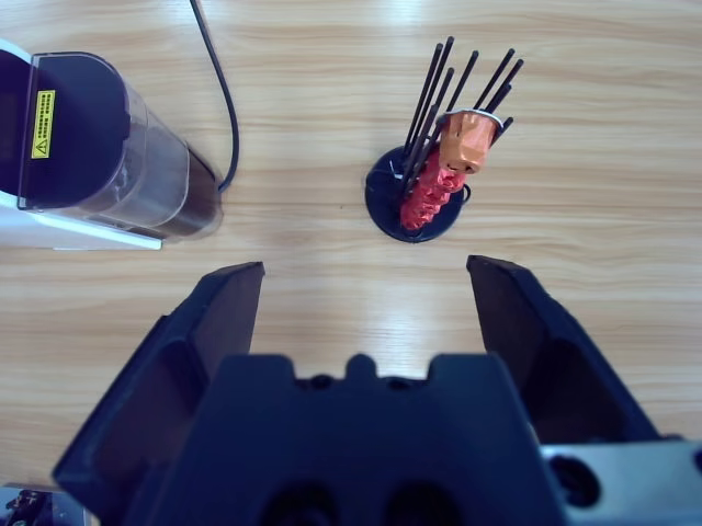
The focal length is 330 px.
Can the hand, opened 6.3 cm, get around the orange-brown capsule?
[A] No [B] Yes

B

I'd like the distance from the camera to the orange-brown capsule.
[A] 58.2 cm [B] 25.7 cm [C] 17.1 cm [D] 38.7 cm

C

